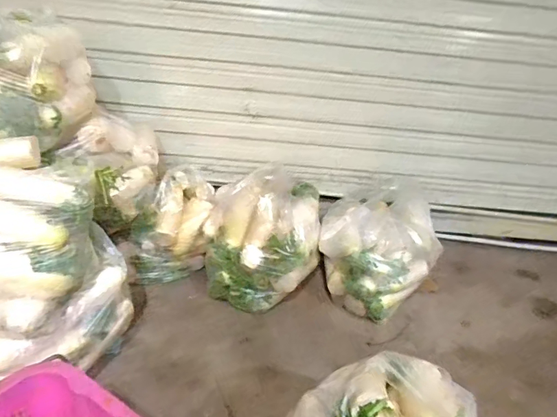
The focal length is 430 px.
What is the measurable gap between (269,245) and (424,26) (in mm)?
874

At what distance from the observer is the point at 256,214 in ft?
4.253

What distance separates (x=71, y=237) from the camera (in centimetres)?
87.1

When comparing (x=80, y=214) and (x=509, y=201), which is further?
(x=509, y=201)

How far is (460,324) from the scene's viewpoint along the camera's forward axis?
1.432m

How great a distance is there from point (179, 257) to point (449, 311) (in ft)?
3.088

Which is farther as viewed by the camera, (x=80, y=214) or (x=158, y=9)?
(x=158, y=9)

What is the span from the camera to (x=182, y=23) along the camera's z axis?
1.571 m

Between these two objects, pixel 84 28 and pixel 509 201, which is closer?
pixel 84 28

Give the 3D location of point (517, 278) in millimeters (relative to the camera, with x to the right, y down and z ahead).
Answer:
(969, 286, 1736)

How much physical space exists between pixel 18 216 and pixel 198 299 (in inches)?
26.22

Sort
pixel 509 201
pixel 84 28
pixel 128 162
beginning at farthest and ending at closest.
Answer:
1. pixel 509 201
2. pixel 84 28
3. pixel 128 162

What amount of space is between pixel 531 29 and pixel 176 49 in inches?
45.80

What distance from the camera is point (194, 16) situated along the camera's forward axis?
5.099ft

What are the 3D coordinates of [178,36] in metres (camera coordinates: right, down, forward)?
(-0.374, -0.644, 1.592)

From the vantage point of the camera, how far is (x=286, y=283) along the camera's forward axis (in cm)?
129.6

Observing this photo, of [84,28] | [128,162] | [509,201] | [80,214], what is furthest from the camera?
[509,201]

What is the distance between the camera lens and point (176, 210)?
1.350 m

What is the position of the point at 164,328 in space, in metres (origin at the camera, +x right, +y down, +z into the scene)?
(-0.347, 0.366, 1.295)

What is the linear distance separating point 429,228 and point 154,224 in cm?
89.4

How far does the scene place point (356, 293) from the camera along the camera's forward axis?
132.0cm

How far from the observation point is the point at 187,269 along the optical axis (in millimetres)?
1393

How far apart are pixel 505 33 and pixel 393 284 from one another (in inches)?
31.44
